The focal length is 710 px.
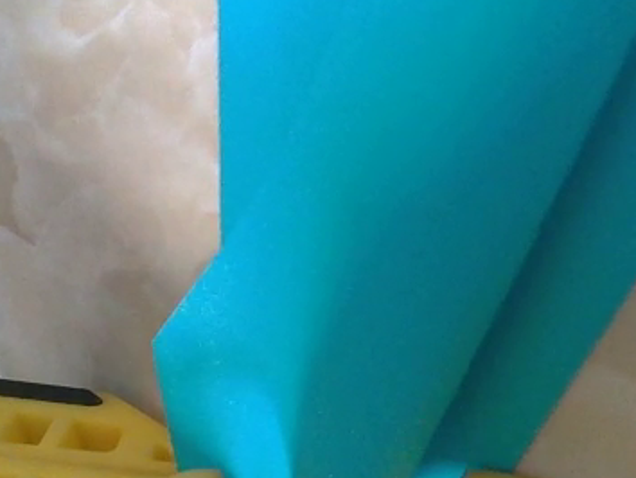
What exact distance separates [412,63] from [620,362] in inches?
1.57

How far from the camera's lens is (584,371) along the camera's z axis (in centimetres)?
7.9

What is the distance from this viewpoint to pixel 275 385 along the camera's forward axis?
0.101 metres

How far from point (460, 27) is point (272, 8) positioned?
3.4 cm

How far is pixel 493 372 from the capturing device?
0.086 m

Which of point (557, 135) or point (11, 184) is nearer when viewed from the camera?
point (557, 135)

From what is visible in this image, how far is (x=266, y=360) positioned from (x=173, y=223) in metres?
0.038

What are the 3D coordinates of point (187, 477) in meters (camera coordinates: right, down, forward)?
(-0.016, 0.029, 0.088)

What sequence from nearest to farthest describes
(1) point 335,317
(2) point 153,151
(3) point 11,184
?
(1) point 335,317
(2) point 153,151
(3) point 11,184

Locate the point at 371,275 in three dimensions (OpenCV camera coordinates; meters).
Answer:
(0.007, 0.004, 0.086)

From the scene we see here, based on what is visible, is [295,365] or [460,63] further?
[295,365]

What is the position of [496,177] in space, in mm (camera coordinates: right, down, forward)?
(19, -7, 75)

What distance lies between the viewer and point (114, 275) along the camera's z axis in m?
0.144

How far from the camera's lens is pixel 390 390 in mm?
89

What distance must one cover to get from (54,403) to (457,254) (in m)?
0.095

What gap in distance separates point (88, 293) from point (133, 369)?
2.0 cm

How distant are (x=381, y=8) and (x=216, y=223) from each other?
5.2 cm

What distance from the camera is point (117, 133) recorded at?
13.3 centimetres

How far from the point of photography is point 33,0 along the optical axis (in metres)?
0.145

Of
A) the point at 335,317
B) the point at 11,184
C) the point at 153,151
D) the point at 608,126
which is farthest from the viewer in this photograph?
the point at 11,184

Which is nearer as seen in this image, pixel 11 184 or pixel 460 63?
pixel 460 63

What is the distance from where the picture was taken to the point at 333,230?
0.089 metres

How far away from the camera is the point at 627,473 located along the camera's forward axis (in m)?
0.078
